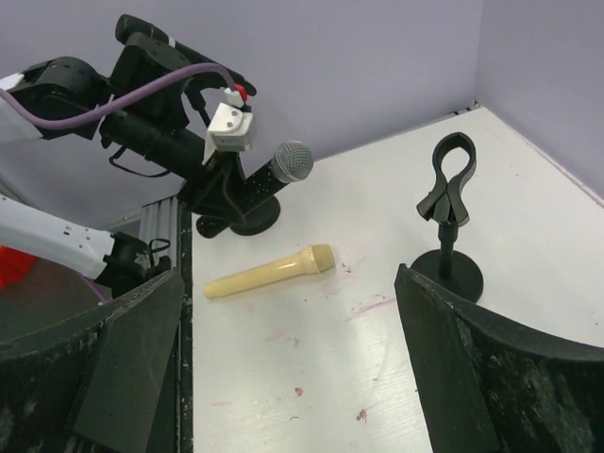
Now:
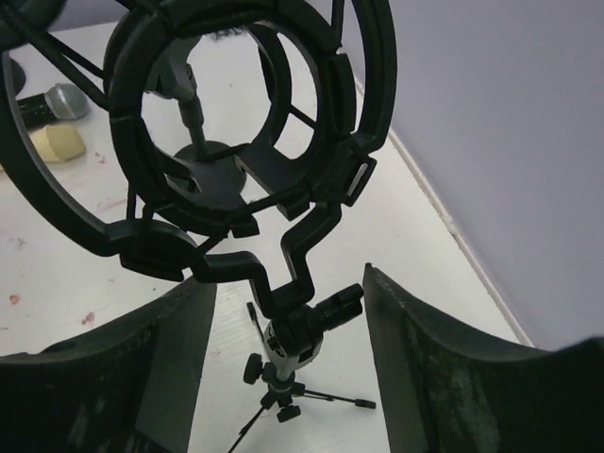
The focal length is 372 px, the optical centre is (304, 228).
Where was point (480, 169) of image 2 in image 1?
out of view
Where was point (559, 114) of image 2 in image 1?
out of view
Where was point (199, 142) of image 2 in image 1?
[447, 253]
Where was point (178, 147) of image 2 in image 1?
[411, 256]
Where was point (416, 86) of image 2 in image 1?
out of view
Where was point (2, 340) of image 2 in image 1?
[294, 427]
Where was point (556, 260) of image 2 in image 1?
out of view
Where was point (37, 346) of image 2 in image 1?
[322, 437]
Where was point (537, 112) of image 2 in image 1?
out of view
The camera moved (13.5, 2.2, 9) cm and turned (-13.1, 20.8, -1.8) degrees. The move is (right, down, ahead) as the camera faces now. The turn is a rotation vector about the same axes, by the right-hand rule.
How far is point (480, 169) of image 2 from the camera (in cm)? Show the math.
Match in image 1: out of view, so can't triangulate
Estimated depth ≈ 45.5 cm
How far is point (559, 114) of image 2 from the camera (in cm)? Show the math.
Match in image 1: out of view, so can't triangulate
Estimated depth ≈ 34.1 cm
